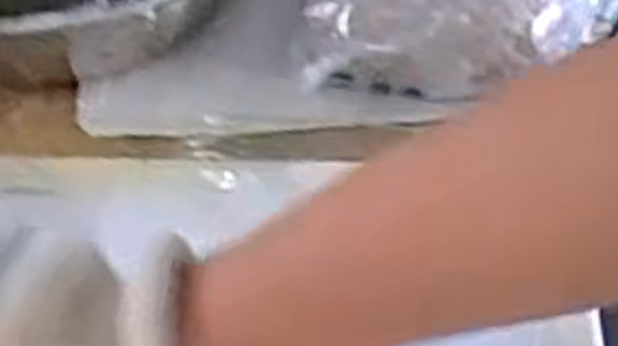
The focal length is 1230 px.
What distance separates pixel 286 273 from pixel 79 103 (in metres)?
0.240

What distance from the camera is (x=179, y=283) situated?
37.4 cm

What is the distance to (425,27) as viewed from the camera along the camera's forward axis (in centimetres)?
52.8

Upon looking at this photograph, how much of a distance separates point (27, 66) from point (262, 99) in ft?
0.352

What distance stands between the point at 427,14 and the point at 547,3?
0.057 m

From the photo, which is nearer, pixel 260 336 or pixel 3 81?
pixel 260 336

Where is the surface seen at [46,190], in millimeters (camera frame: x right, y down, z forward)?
(-113, 7, 545)

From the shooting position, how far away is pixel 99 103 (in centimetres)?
56.8

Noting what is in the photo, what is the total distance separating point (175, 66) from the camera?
0.579 meters

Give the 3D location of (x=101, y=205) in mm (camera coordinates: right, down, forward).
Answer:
(-89, 14, 541)

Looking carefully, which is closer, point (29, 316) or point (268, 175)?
point (29, 316)

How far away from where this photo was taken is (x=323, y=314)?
359 millimetres

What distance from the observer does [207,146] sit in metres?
0.557

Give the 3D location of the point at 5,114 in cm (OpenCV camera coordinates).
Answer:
(-13.6, -2.7, 56.6)

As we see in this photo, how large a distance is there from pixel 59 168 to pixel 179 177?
52mm

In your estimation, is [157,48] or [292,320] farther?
[157,48]

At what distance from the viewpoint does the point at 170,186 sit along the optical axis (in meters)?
0.543

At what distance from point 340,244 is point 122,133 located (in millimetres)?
235

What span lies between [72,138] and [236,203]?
81 mm

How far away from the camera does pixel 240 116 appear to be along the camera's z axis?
0.563 m

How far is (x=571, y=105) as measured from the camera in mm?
334
